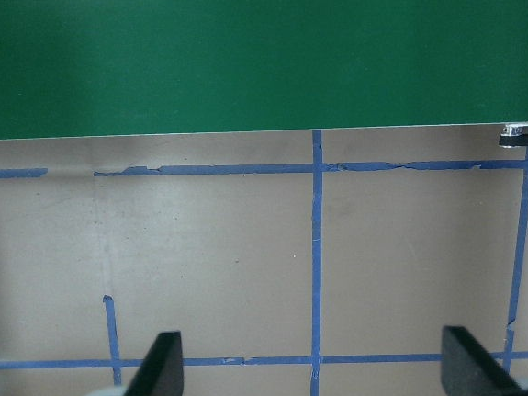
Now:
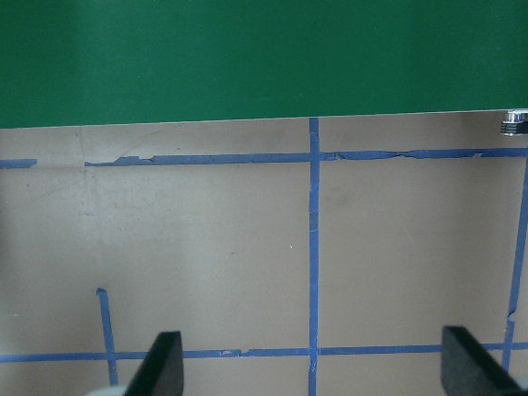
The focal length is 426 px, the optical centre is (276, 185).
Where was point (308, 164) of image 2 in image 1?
[311, 174]
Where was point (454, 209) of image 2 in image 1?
[455, 220]
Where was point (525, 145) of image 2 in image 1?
[523, 157]
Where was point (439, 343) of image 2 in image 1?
[439, 349]
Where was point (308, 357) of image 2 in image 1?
[310, 365]
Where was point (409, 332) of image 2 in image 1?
[410, 340]
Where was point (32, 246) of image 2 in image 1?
[40, 254]
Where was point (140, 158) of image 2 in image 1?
[148, 168]
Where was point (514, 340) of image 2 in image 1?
[514, 349]
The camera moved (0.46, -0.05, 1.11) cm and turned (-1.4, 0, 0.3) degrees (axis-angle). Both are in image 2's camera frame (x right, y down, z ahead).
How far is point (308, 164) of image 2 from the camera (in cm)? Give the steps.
In image 1: (311, 174)
Lens distortion: small
Without the rotation = (311, 174) rotated by (1.4, 0, -0.3) degrees = (311, 163)
Disparity in x = 311 - 308 = 3 px, too small to triangulate
Depth by eye: about 46.3 cm
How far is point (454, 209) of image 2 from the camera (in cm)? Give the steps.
In image 1: (455, 220)
Lens distortion: small
Without the rotation = (455, 220) rotated by (1.4, 0, -0.3) degrees = (455, 209)
Disparity in x = 455 - 454 = 1 px, too small to triangulate
Depth by eye: about 47.7 cm
